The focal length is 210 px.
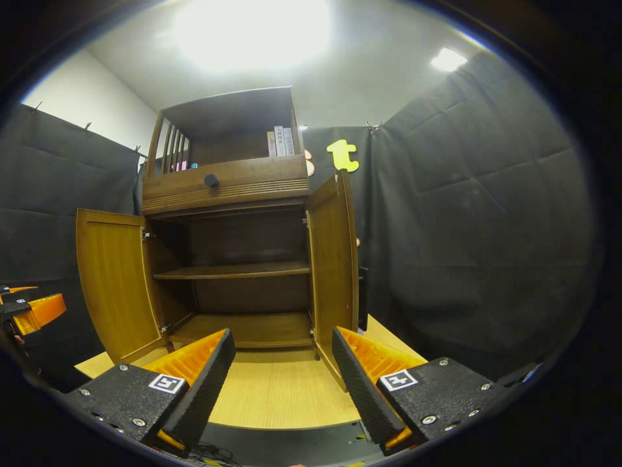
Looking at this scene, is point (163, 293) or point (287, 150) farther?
point (287, 150)

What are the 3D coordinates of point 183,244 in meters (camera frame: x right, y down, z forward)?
(-0.533, 0.052, 0.751)

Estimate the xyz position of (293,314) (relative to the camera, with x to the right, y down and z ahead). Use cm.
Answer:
(-6.6, 39.9, 84.2)

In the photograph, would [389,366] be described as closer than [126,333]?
Yes

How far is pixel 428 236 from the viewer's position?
876 millimetres

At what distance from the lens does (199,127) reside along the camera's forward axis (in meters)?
0.750

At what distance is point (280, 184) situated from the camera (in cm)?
57.6

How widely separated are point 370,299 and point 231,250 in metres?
0.972

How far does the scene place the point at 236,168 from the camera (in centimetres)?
55.9

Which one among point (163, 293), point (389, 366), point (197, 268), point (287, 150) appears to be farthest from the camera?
point (287, 150)

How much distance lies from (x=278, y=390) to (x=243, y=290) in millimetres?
549

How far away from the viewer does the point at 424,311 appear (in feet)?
2.684

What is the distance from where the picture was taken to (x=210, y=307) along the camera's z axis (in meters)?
0.834

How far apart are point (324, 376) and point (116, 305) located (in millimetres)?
632

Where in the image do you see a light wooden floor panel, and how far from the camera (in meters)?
(281,389), 0.415 meters

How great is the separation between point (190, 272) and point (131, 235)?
241 millimetres

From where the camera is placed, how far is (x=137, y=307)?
1.345 ft

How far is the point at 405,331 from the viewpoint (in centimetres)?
91.9

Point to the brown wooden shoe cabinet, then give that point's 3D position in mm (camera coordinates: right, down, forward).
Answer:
[229, 188], at (-228, -148, 545)
